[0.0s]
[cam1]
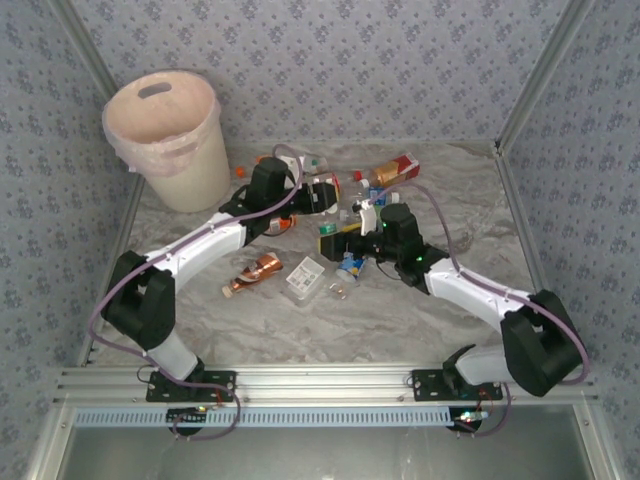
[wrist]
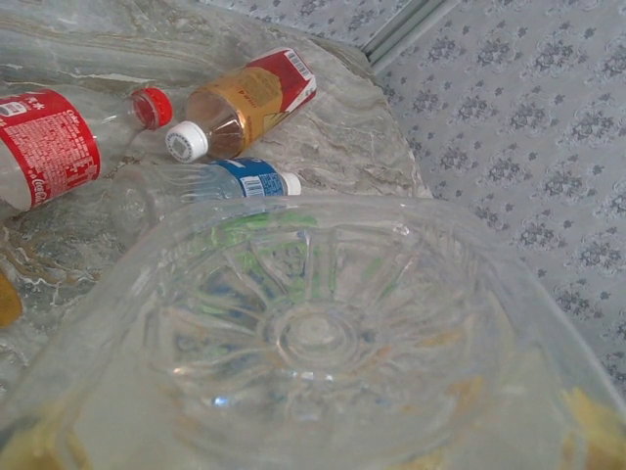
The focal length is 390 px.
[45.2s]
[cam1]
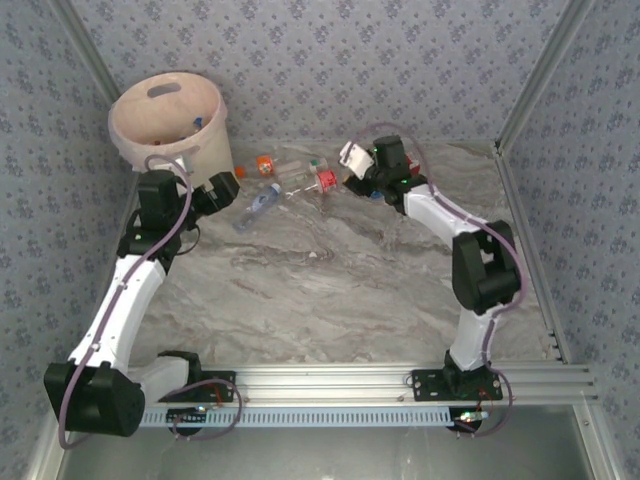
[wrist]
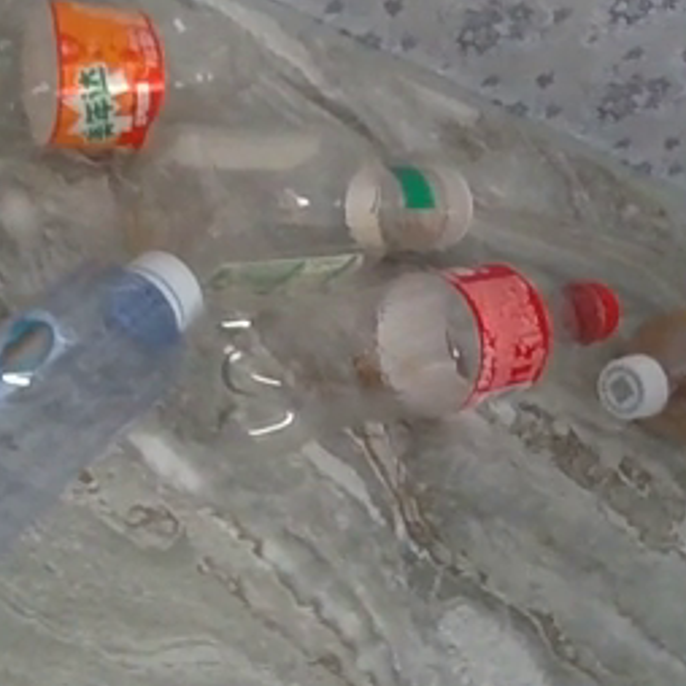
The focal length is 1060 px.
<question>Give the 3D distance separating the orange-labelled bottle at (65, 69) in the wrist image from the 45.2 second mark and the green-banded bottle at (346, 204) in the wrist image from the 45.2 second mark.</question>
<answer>My estimate is 14.4 cm.</answer>
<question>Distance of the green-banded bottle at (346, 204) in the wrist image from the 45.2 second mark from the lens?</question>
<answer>Approximately 47.9 cm.</answer>
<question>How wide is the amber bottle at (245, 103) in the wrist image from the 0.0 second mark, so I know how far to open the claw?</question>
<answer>I'd estimate 6.0 cm.</answer>
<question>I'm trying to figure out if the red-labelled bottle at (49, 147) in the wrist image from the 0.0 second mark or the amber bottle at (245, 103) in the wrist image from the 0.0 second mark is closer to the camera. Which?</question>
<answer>That would be the red-labelled bottle.</answer>
